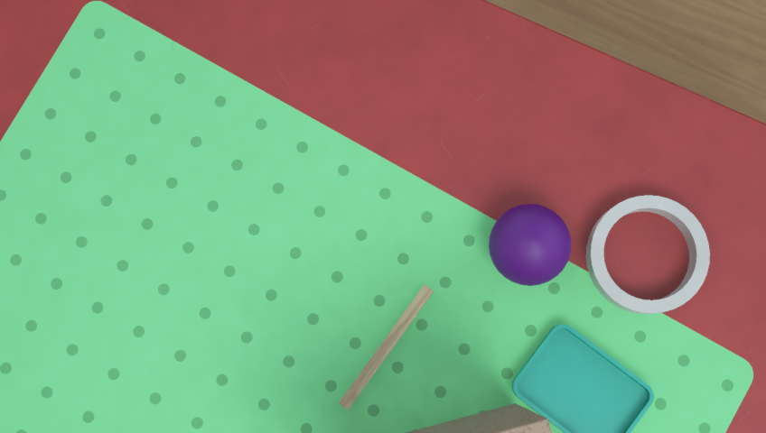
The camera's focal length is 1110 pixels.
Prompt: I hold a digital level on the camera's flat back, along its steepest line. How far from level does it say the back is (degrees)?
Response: 7 deg

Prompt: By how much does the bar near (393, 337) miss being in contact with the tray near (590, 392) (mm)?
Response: 96 mm

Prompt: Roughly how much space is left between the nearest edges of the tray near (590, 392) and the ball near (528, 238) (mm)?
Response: 39 mm

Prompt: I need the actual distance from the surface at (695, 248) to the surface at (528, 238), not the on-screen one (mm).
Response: 148 mm

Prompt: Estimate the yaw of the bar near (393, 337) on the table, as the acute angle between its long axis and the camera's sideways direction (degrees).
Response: 54 deg

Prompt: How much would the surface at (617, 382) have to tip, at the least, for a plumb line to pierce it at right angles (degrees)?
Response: 0 deg

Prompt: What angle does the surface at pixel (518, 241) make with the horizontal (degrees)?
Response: 23 deg

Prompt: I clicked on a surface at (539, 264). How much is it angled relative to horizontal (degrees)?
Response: 35 deg

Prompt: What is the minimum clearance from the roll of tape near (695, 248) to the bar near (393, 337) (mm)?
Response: 131 mm

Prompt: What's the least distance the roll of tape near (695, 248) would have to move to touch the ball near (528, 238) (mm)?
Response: 19 mm

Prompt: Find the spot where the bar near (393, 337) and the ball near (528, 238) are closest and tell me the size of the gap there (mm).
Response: 57 mm

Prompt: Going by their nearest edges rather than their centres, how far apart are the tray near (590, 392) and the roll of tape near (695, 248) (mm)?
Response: 38 mm

